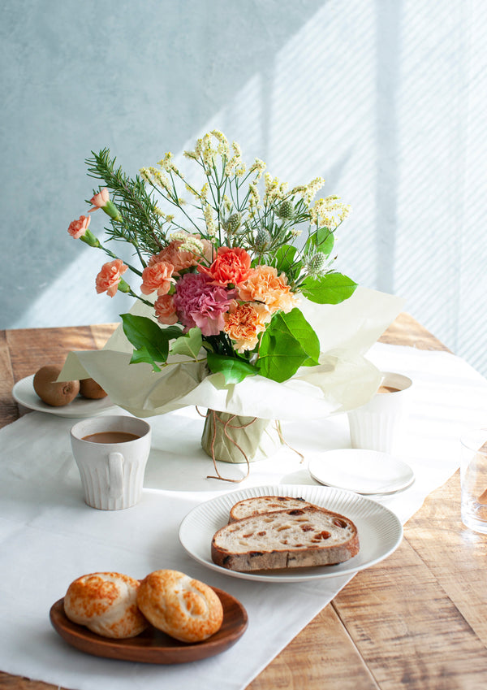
**Question:** the bouquet of flowers at [229, 299] how wide
1) 14 inches
2) 9 inches
**Answer:** 1) 14 inches

**Question:** which of the ribbed white plate at [329, 497] and the wooden plate at [153, 637] does the camera see from farther away
1) the wooden plate
2) the ribbed white plate
**Answer:** 2) the ribbed white plate

**Question:** From the image, estimate how long the wooden plate at [153, 637] really is.
1) 4 inches
2) 6 inches
**Answer:** 2) 6 inches

**Question:** What's your best estimate of how long the ribbed white plate at [329, 497] is?
1) 9 inches
2) 6 inches
3) 2 inches
4) 4 inches
**Answer:** 1) 9 inches

**Question:** Distance from the ribbed white plate at [329, 497] to the bouquet of flowers at [229, 299]?
1) 5 inches
2) 2 inches
3) 3 inches
4) 10 inches
**Answer:** 4) 10 inches

